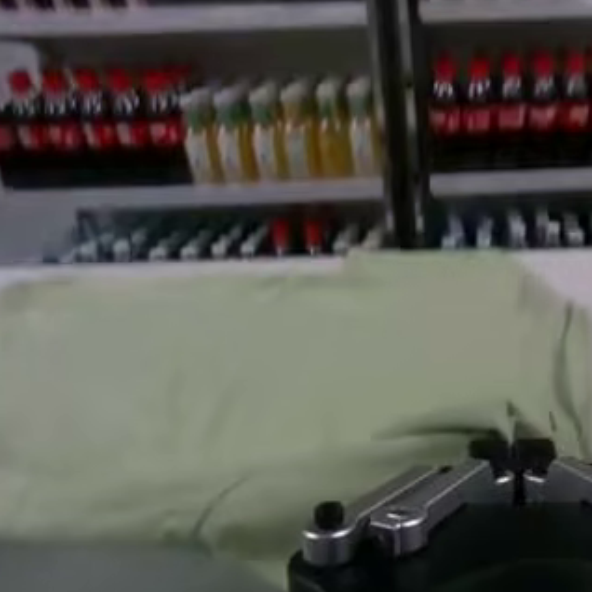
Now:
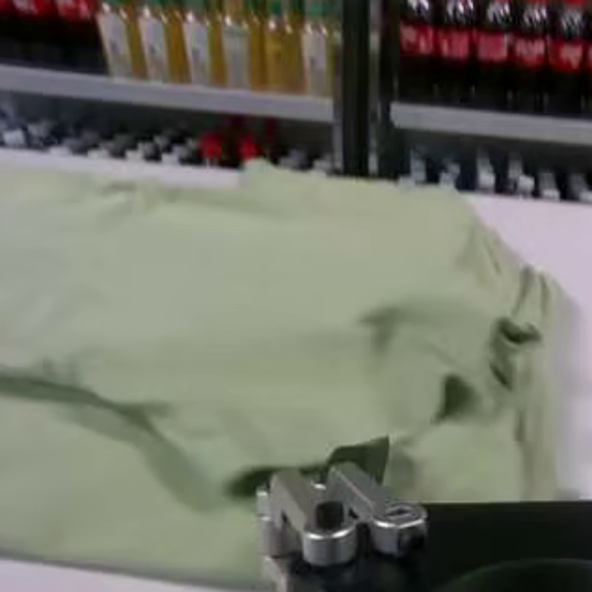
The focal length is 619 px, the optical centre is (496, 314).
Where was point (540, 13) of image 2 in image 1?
[548, 82]
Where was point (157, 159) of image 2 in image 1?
[237, 248]
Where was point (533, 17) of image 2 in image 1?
[542, 86]
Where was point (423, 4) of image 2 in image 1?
[447, 90]
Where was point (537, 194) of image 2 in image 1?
[563, 237]
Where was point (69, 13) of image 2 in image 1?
[162, 141]
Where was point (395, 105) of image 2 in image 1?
[433, 177]
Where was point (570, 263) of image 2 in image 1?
out of view
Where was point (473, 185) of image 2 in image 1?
[506, 235]
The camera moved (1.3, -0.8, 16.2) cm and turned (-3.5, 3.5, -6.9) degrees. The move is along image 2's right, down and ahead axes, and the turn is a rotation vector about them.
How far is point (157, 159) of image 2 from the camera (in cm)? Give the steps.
Same point in image 1: (237, 248)
Lens distortion: small
Corrected for the turn = (237, 248) rotated by (3.5, -3.5, 6.9) degrees = (201, 173)
Shift in x = 201 - 157 = 44 px
Pixels from centre = 201 - 496 = -295 px
Depth = (focal length × move right - pixels from centre × move ahead) / shift = (619 × 1.3 - (-295) × 16.2) / 44 = (804.7 - (-4779)) / 44 = 5583.7 / 44 = 126.9 cm
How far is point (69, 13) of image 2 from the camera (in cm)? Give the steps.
Same point in image 1: (162, 141)
Lens distortion: small
Corrected for the turn = (162, 141) rotated by (3.5, -3.5, 6.9) degrees = (131, 49)
Shift in x = 131 - 69 = 62 px
Pixels from centre = 131 - 496 = -365 px
Depth = (focal length × move right - pixels from centre × move ahead) / shift = (619 × 1.3 - (-365) × 16.2) / 62 = (804.7 - (-5913)) / 62 = 6717.7 / 62 = 108.3 cm
